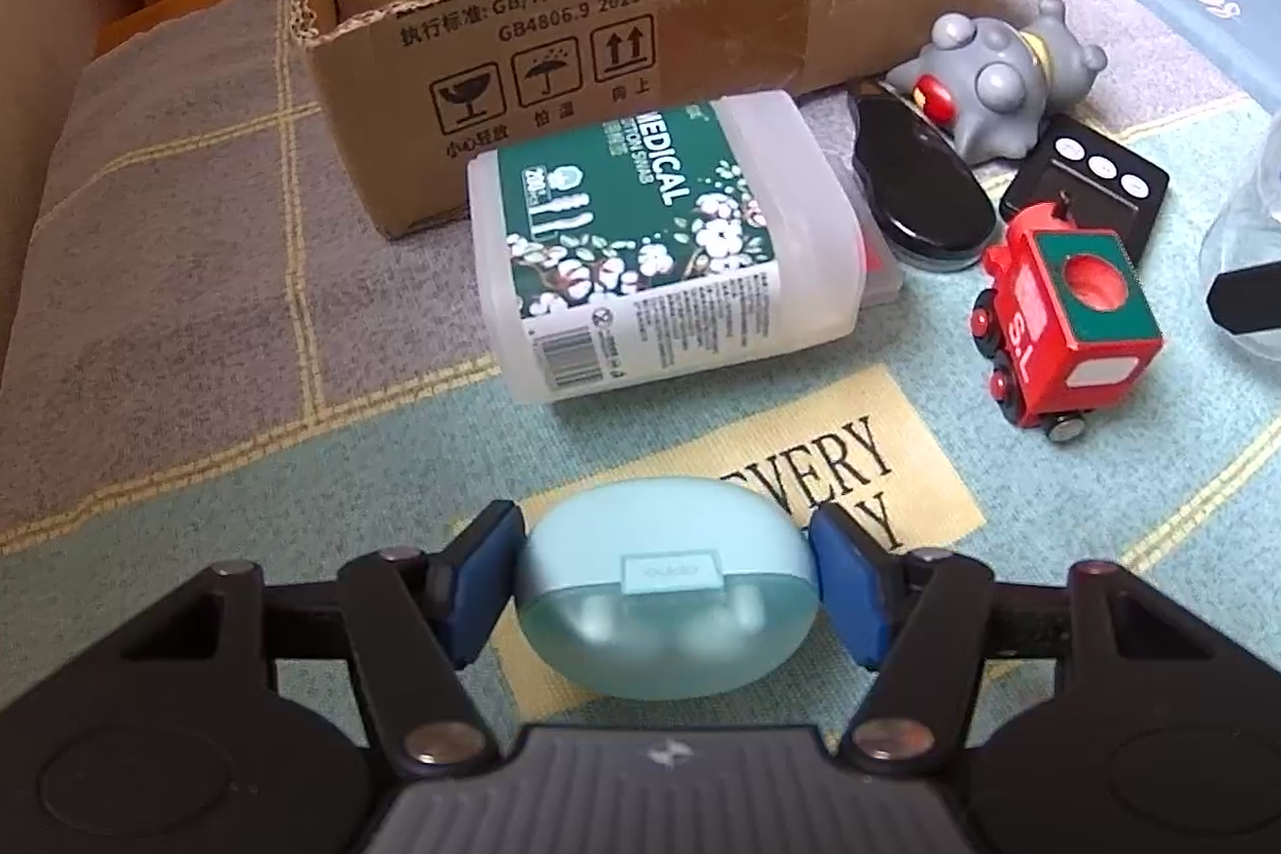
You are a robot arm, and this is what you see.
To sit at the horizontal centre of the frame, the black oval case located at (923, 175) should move left.
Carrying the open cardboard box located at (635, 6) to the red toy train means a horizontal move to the right in the frame.
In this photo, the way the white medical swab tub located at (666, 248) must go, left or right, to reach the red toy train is right.
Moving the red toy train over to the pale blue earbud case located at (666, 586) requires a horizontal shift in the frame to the left.
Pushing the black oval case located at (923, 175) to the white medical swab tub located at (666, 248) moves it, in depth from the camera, closer
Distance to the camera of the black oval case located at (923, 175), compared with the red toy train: farther.
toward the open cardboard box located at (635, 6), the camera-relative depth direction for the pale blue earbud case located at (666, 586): farther
